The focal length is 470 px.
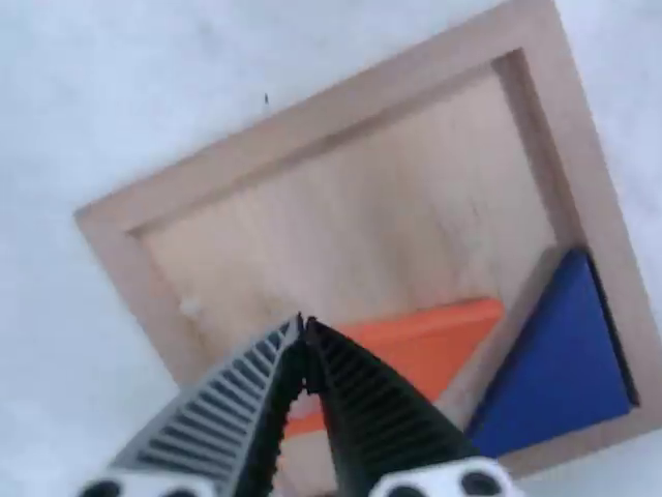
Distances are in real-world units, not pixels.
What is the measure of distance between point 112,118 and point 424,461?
105 mm

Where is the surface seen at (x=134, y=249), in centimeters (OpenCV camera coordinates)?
(-5.2, 0.0, 12.5)

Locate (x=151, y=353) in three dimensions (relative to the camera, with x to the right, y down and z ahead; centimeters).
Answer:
(-5.1, 2.9, 13.3)

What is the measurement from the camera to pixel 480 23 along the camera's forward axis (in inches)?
4.23

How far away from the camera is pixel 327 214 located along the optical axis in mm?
121

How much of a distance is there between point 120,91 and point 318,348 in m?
0.08

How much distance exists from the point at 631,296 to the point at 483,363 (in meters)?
0.04

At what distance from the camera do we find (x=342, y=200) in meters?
0.12

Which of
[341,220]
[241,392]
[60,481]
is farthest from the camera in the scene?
[60,481]

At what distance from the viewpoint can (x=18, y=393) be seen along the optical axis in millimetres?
137

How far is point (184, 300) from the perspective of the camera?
12.8cm

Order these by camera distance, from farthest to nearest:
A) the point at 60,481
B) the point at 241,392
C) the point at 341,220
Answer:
the point at 60,481 → the point at 341,220 → the point at 241,392

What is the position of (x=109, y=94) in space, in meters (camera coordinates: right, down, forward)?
(-0.054, -0.038, 0.115)

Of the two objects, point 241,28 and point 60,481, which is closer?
point 241,28

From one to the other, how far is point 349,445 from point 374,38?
0.09 m

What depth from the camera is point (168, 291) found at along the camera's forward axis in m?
0.13

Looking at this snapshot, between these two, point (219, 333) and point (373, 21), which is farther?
point (219, 333)

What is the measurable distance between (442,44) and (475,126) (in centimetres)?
2.1

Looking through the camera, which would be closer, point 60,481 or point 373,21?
point 373,21

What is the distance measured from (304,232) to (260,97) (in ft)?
0.12

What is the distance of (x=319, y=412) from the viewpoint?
0.443 feet

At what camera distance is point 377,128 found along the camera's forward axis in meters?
0.12

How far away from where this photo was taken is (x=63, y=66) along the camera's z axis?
0.372 ft
